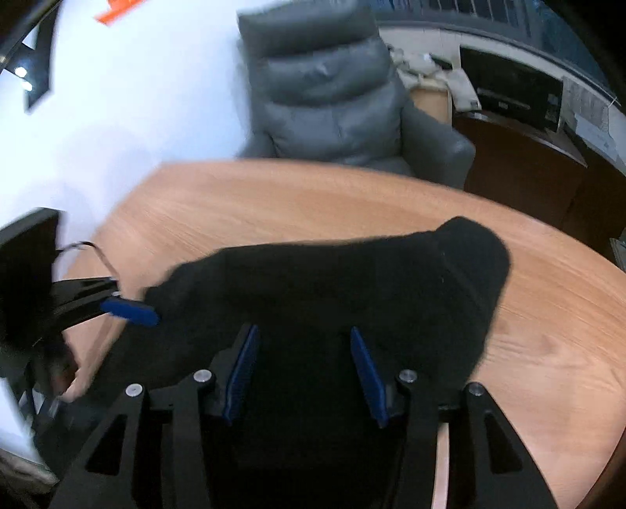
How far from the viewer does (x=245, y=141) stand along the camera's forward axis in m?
0.944

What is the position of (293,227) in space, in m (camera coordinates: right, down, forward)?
(-0.013, -0.044, 0.267)

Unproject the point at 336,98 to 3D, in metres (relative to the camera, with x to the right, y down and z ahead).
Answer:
(0.116, -0.606, 0.700)

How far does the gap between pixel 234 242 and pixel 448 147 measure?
0.572 m

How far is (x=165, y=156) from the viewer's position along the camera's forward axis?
0.684 m

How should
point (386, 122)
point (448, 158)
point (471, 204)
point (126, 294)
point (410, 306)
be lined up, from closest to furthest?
1. point (410, 306)
2. point (471, 204)
3. point (126, 294)
4. point (448, 158)
5. point (386, 122)

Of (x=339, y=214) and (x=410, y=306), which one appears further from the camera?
(x=339, y=214)

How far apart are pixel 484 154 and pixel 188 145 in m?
1.198

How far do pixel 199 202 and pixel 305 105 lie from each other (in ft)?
2.030

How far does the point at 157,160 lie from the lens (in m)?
0.666

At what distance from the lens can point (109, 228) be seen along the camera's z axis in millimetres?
526

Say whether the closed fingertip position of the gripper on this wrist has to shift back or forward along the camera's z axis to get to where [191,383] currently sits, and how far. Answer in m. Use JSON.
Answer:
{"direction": "back", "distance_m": 0.061}

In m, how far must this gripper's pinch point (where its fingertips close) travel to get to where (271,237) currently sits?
0.160

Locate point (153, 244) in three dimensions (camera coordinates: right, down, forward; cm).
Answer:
(-26.4, -3.8, 35.6)

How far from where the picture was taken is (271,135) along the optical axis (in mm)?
797

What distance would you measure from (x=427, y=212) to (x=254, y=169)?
0.301m

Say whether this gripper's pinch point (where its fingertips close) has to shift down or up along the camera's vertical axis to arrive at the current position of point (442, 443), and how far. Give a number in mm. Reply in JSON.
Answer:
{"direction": "down", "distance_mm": 75}

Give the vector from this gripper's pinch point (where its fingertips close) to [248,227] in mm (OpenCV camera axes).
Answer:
(-72, -86, 166)

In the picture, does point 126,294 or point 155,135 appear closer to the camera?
point 126,294

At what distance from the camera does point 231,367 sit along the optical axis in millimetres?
82

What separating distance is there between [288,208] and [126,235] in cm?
41.8

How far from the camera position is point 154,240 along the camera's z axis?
0.364 m

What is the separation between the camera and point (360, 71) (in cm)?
61.6

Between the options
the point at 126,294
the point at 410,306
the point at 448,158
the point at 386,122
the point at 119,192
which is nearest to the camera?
the point at 410,306

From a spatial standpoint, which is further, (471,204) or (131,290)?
(131,290)

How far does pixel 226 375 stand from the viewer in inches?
3.05

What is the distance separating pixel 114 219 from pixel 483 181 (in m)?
1.432
